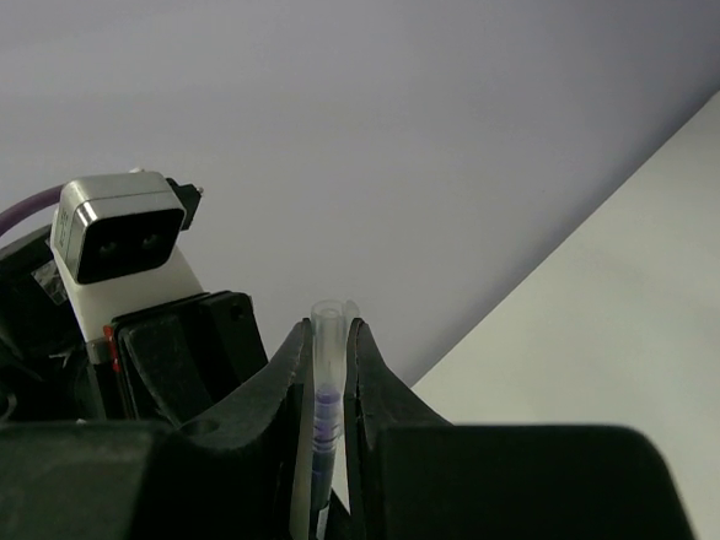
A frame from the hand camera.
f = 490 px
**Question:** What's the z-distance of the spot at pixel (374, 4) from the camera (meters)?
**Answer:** Close to 0.528 meters.

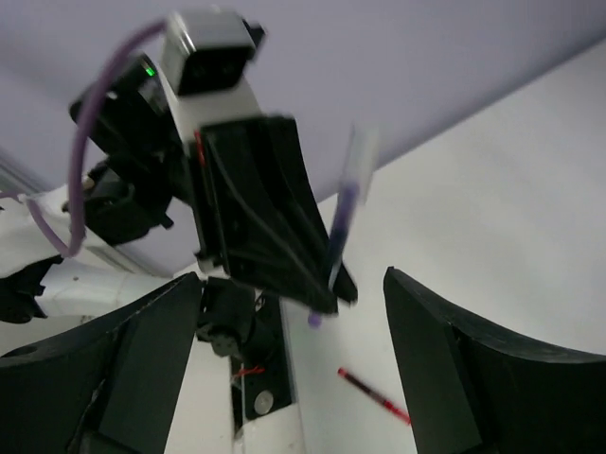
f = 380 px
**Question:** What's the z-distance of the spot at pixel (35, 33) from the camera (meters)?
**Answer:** Close to 0.500 meters.

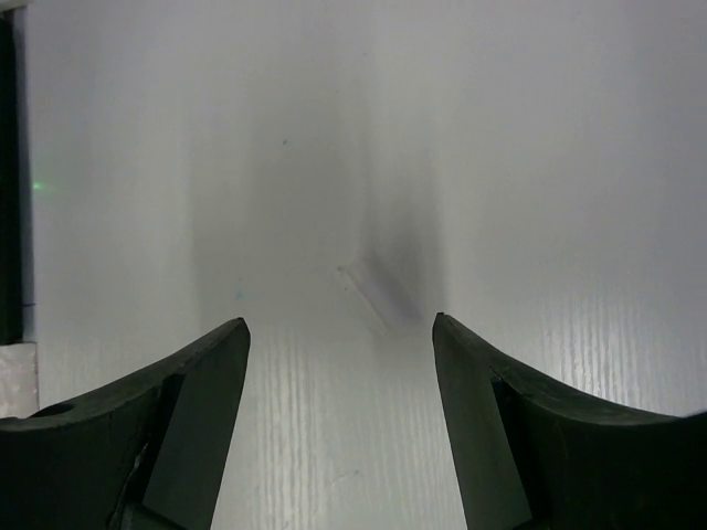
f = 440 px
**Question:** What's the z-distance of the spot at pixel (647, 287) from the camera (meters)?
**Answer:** Close to 0.184 meters.

